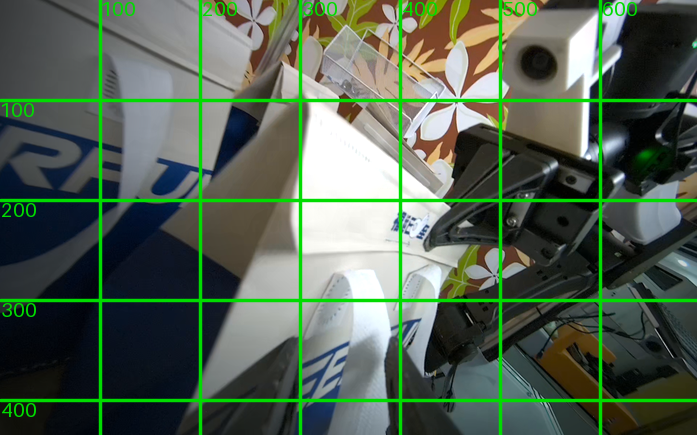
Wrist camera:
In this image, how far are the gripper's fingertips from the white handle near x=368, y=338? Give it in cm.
1.0 cm
